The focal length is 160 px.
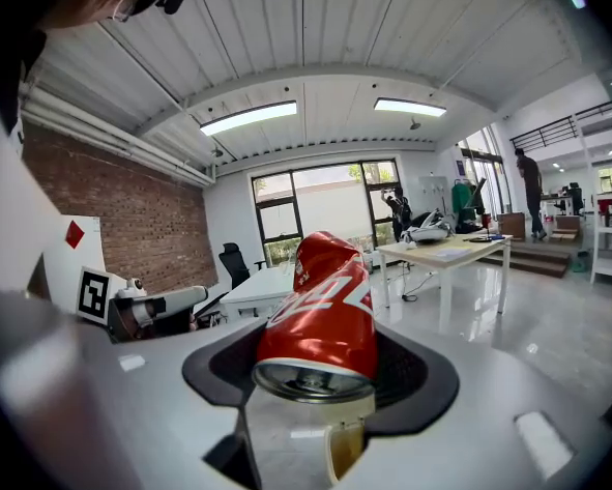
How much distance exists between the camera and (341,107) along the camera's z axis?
1.885 metres

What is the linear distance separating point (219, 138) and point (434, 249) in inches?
128.72

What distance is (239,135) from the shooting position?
2218mm

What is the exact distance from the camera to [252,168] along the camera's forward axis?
10.380 ft

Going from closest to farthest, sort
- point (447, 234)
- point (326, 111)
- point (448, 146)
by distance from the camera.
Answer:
1. point (447, 234)
2. point (326, 111)
3. point (448, 146)

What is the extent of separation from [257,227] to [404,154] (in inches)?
151.15

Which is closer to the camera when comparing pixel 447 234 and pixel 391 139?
pixel 447 234

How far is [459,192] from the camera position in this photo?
2.765m

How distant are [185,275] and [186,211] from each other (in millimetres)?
1187

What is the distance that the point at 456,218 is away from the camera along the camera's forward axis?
2.939m

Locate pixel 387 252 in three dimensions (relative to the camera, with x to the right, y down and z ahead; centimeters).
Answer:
(80.6, 7.3, 142.2)

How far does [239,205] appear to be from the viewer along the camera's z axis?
3.274m

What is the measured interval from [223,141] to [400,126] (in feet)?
11.077

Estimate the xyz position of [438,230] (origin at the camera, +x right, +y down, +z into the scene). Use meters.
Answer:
(1.192, -0.130, 1.132)

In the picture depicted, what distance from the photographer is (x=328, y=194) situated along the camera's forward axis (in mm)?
3466

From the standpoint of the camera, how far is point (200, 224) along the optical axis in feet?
9.892

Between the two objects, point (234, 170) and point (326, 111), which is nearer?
point (326, 111)

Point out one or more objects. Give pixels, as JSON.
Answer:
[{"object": "bin", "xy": [342, 452]}, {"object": "can", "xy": [321, 313]}]
